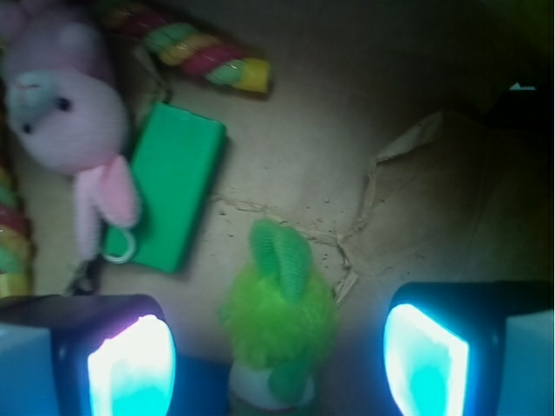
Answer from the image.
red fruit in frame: Nope
